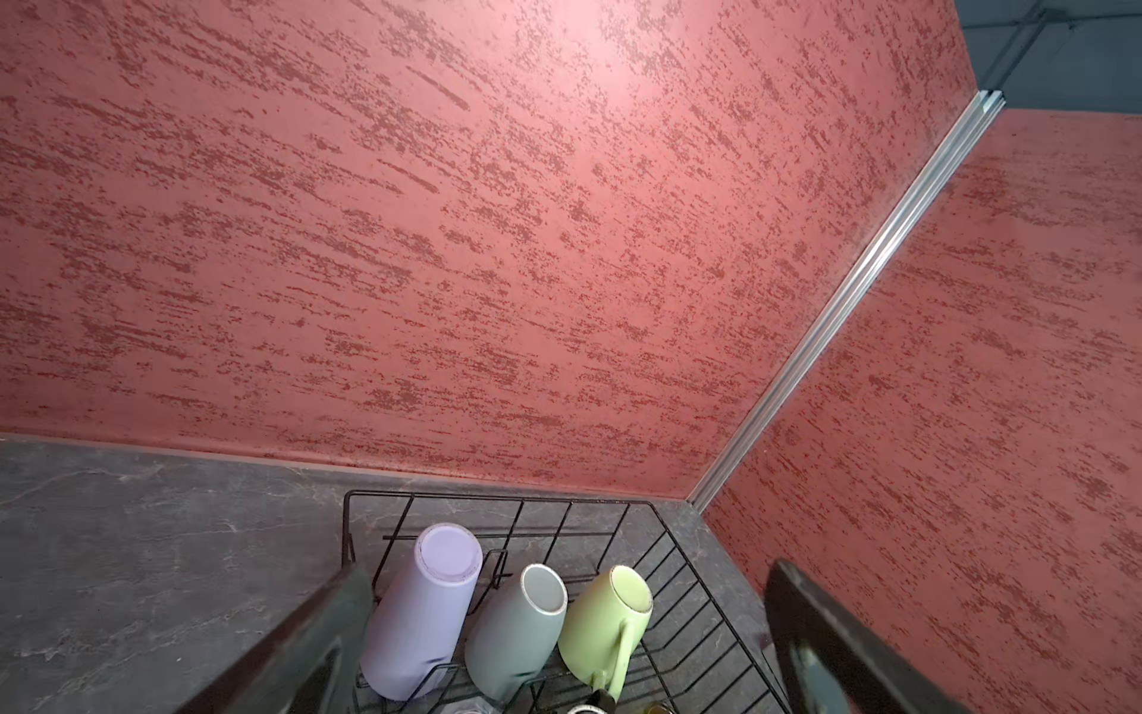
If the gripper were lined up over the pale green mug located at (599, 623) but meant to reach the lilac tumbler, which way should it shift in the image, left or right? left
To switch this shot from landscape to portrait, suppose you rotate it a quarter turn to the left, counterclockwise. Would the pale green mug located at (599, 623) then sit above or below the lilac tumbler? above
